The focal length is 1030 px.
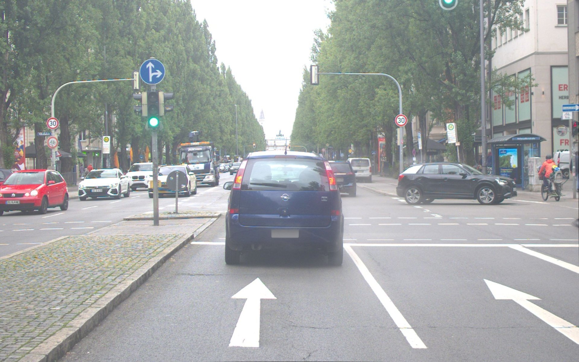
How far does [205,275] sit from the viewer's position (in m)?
13.4

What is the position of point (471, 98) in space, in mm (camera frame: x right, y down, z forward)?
(10261, -4353, 57590)

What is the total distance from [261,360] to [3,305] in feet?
10.5

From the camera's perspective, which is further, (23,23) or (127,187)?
(23,23)

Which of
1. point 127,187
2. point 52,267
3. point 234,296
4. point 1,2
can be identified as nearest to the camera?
point 234,296

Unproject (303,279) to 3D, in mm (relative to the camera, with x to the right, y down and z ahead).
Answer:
(206, 1298, 13204)

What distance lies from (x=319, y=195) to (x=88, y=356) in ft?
20.8

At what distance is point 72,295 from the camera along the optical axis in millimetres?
10507

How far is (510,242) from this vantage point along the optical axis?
19240 millimetres

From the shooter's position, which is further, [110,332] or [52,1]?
[52,1]

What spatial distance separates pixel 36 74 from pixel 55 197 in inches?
1125

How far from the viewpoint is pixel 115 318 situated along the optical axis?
32.3ft

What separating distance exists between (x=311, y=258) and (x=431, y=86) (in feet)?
165

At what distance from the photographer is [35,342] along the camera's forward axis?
7.91 meters

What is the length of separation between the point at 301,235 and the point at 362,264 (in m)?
1.53

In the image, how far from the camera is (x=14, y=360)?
7.26 m

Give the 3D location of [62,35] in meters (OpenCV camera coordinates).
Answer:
(-13.64, -8.54, 62.73)

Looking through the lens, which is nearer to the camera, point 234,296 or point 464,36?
point 234,296

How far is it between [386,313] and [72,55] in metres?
55.4

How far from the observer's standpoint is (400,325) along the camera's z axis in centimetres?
959

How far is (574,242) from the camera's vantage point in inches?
755

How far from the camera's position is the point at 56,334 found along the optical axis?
27.3ft

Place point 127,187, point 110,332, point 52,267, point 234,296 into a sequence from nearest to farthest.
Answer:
1. point 110,332
2. point 234,296
3. point 52,267
4. point 127,187
